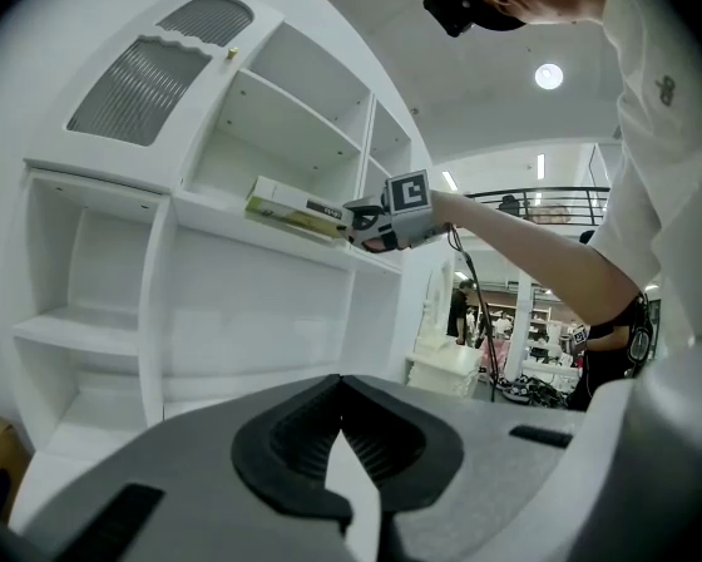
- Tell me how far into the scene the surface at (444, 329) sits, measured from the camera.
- 181.8 centimetres.
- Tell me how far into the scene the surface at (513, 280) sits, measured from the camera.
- 479.0 centimetres.
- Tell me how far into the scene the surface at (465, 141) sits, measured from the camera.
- 332.9 centimetres.
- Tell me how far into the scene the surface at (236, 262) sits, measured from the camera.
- 50.1 centimetres.
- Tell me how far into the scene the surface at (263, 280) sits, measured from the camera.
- 56.8 centimetres.
